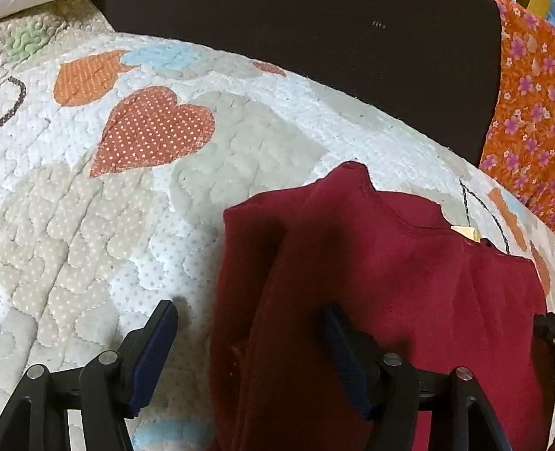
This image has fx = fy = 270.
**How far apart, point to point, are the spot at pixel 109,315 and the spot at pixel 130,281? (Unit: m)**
Approx. 0.022 metres.

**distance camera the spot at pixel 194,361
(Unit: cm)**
Approx. 11.2 centimetres.

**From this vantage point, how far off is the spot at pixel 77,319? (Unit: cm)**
Approx. 9.9 centimetres.

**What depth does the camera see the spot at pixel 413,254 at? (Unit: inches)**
Approx. 5.5 inches.

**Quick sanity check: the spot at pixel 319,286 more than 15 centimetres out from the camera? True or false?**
False.

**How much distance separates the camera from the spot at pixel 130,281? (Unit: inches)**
Approx. 4.7 inches.

